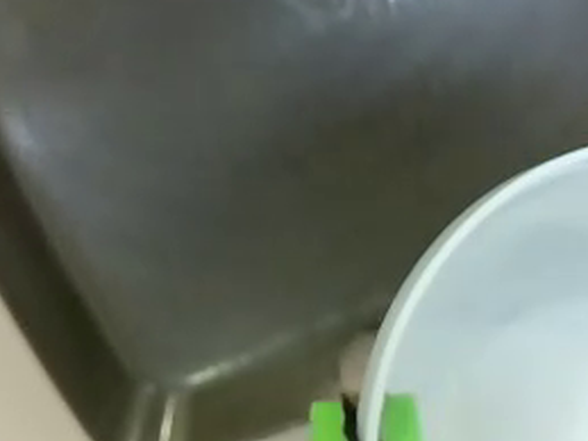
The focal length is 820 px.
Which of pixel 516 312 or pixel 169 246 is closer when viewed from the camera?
pixel 516 312

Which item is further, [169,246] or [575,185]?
[169,246]

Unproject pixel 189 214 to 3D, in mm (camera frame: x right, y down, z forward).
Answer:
(-39, -2, 307)

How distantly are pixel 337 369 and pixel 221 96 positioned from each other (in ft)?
0.369

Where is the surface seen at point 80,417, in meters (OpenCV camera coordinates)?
(-0.085, 0.080, 0.319)

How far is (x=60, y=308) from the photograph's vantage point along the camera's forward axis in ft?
1.044

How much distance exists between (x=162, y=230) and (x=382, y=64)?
0.103 m

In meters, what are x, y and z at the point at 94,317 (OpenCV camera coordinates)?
(-0.080, 0.040, 0.325)

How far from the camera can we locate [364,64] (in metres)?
0.283

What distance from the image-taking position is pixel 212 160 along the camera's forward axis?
298 mm

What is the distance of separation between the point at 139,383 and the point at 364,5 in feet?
0.581

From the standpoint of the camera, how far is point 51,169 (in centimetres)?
30.4

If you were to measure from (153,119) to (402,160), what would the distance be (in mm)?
92

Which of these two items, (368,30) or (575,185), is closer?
(575,185)

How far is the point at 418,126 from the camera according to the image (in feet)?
0.961

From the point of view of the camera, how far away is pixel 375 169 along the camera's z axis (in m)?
0.299

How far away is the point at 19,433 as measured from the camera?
0.352 m

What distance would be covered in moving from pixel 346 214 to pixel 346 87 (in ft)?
0.158

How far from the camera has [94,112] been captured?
0.295m

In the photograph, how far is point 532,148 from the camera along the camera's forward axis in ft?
0.976
